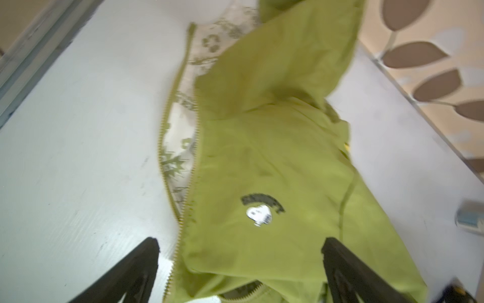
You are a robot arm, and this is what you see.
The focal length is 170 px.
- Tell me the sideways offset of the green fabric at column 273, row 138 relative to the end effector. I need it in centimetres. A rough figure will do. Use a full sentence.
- The lateral shift required before the jaws line up with the green fabric at column 273, row 138 is 5 centimetres right.
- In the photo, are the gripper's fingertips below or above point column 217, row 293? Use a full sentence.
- The gripper's fingertips appear above point column 217, row 293 in the photo.
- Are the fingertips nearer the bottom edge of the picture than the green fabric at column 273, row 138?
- Yes.
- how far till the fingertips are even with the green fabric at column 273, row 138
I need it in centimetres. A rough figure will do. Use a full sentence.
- Counting only the direction the gripper points, the green fabric at column 273, row 138 is ahead of the jaw tips by 17 centimetres.
